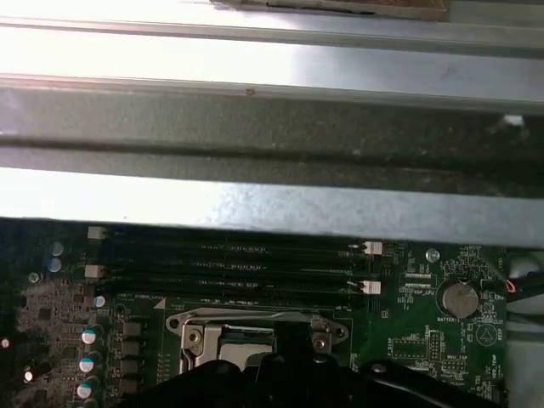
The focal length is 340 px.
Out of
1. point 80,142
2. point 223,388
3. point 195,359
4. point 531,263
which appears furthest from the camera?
point 531,263

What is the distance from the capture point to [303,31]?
228 millimetres

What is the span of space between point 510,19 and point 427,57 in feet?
0.21

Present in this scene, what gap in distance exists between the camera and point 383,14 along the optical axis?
224 millimetres

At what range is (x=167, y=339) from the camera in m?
0.19

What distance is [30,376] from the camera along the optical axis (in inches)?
6.97

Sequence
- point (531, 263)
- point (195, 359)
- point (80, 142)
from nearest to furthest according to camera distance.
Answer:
point (80, 142) < point (195, 359) < point (531, 263)

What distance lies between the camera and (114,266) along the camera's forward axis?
18.7 cm

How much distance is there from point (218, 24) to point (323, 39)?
72 mm

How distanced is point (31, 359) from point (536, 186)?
24.0cm

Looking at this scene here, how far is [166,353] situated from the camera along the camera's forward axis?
189 millimetres

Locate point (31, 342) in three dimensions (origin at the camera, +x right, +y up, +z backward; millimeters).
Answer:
(-135, -77, -189)

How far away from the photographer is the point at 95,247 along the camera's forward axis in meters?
0.18

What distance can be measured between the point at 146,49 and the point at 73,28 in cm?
5.3

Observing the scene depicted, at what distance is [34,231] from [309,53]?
0.669 ft

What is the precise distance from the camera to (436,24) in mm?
228

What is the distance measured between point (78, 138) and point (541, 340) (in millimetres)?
268

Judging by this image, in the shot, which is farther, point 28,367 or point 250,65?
point 250,65

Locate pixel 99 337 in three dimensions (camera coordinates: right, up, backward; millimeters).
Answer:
(-96, -73, -188)

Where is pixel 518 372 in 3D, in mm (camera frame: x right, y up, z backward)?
(152, -101, -204)

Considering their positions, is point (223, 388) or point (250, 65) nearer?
point (223, 388)

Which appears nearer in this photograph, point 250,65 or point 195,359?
point 195,359

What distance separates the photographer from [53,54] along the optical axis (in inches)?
8.86
